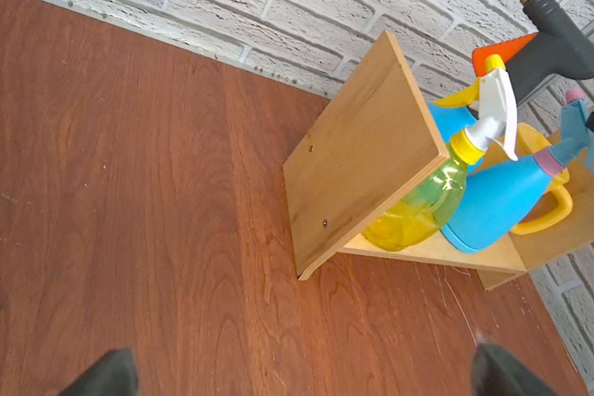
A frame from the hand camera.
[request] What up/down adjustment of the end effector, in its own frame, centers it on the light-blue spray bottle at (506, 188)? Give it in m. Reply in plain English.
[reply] Go 0.133m down.
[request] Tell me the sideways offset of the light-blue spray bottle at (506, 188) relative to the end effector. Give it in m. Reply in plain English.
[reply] Approximately 0.230m right.
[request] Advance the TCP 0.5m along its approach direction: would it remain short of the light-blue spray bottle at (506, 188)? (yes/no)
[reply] No.
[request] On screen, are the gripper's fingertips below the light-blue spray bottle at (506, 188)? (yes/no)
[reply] Yes.
